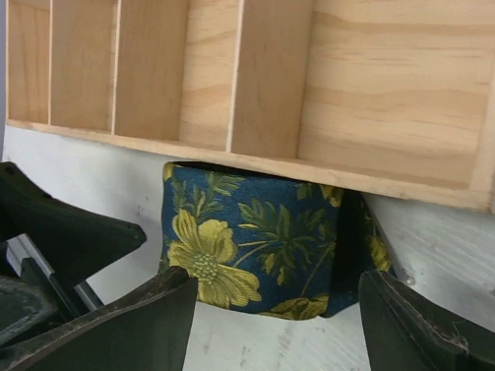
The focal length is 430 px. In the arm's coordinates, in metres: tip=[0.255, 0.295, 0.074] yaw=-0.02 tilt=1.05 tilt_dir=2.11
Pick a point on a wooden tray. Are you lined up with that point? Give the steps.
Wooden tray: at (372, 91)
Spot straight below the gripper: (333, 265)
Gap right in the image ≈ 0.000 m
Gap up in the image ≈ 0.075 m
Image right, in the arm's axes = (cos(yaw), sin(yaw)) = (cos(-0.02), sin(-0.02)) = (1.000, -0.020)
Image up, in the arm's axes = (-sin(yaw), cos(yaw)) = (0.020, 1.000)
Move = gap right · image right + gap up · image up = 0.000 · (1.000, -0.020) + 0.075 · (0.020, 1.000) = (0.002, 0.075) m
New position = tip + move = (0.255, 0.295) + (0.002, 0.075) = (0.257, 0.370) m
Distance to move = √(0.002² + 0.075²) = 0.075 m
Lined up (within 0.02 m)? 0.075 ≥ 0.02, so no
